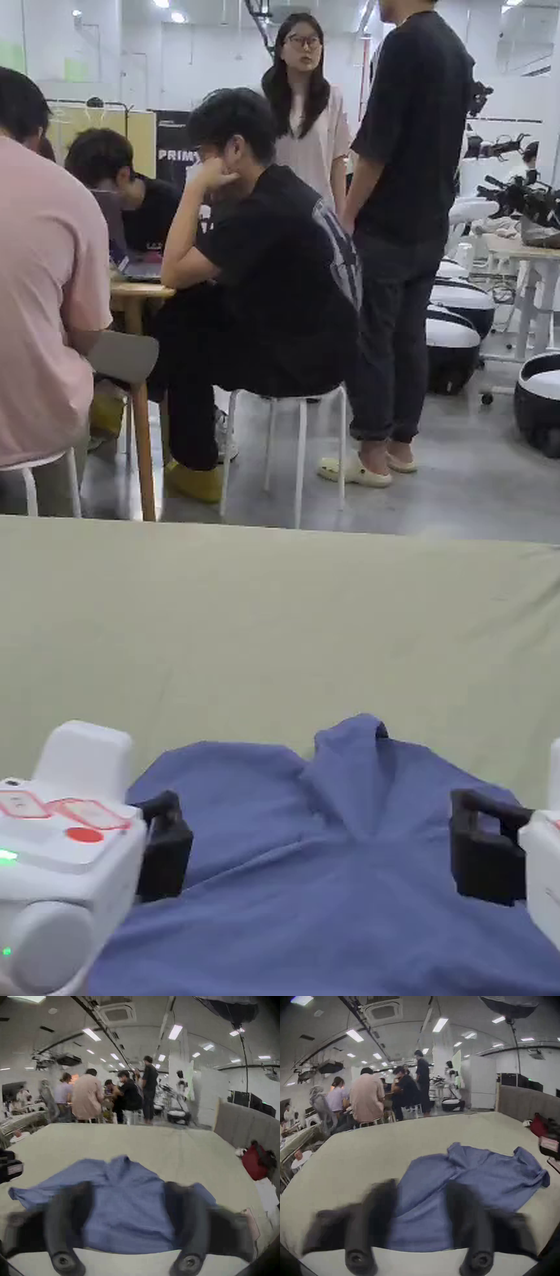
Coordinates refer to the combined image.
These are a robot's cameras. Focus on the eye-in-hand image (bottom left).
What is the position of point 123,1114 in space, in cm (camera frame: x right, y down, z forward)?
(-35.3, -47.2, 224.6)

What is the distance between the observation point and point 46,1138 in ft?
2.07

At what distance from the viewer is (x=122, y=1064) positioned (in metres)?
6.19

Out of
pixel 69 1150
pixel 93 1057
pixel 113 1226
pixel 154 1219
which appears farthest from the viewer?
pixel 93 1057

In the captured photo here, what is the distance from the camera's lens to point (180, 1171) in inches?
17.81

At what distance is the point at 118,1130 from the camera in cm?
90.5

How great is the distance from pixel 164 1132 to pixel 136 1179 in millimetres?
622

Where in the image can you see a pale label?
(15, 1169)

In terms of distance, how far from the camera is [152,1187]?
34.9cm

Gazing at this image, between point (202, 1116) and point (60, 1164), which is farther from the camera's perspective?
point (202, 1116)

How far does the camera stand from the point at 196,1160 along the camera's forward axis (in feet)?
1.75

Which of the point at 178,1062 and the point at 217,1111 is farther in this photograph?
the point at 178,1062

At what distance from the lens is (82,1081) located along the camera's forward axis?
3.835ft

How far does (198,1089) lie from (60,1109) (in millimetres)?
3512

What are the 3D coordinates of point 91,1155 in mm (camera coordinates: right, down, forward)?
(-258, 109, 512)

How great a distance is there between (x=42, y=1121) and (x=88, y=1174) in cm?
224.8

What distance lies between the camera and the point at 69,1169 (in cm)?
37.2

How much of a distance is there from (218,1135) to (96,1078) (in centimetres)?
172.3
